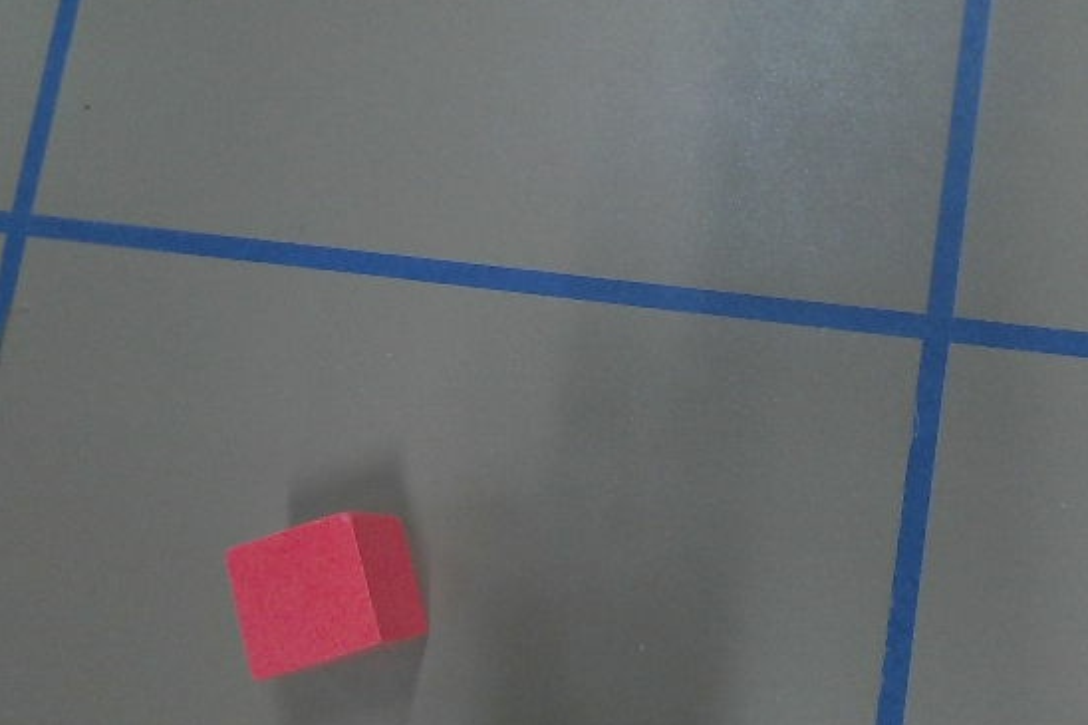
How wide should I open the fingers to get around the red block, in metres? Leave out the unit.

0.065

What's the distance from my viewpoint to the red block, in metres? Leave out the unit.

0.325

